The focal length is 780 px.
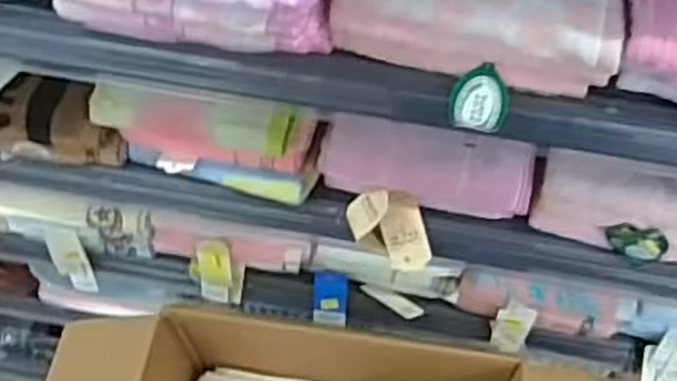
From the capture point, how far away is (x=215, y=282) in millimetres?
994

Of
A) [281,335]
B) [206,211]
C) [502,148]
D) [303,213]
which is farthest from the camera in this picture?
[281,335]

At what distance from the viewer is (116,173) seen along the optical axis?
0.83 meters

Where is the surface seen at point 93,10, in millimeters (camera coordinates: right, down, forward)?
(-172, -127, 557)

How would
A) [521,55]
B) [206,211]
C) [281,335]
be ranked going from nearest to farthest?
[521,55] → [206,211] → [281,335]

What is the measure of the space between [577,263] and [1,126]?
587mm

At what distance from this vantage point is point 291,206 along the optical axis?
77.1 centimetres

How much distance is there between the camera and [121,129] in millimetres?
757

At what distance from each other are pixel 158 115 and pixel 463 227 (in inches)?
13.15

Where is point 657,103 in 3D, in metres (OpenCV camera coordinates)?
(0.224, -0.061, 0.539)

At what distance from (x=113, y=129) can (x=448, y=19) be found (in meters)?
0.40

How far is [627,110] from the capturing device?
0.55 metres

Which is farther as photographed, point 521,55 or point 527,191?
point 527,191

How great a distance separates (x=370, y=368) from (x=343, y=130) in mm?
422

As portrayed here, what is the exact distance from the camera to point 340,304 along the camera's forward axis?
0.98 meters

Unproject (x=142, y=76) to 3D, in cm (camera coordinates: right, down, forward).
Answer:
(-17.6, -10.3, 71.3)

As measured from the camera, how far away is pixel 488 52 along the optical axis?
512mm

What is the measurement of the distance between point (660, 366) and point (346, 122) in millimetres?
523

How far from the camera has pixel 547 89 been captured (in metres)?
0.53

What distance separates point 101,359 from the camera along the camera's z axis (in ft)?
2.94

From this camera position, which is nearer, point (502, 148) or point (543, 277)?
point (502, 148)

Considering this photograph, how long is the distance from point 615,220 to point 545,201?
65mm

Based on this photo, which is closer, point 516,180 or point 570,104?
point 570,104
